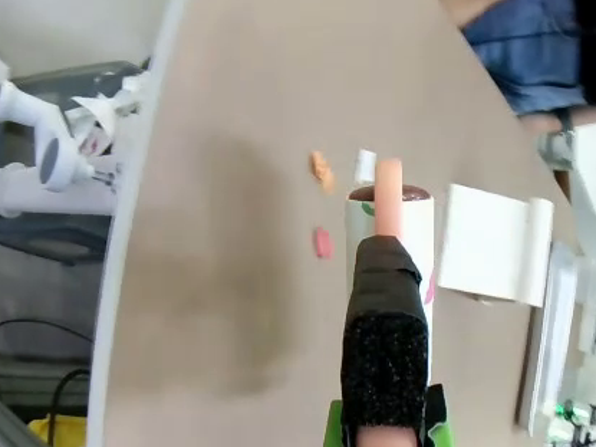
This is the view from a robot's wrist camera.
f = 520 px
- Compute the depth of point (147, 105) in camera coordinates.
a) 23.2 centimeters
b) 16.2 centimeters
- a
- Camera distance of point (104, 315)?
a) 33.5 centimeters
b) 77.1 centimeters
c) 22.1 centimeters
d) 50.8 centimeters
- c
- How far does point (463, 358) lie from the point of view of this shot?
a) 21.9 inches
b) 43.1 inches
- a
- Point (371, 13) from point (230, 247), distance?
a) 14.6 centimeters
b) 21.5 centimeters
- b
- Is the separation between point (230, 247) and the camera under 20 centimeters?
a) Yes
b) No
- b
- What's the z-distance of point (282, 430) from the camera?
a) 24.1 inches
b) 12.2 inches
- b
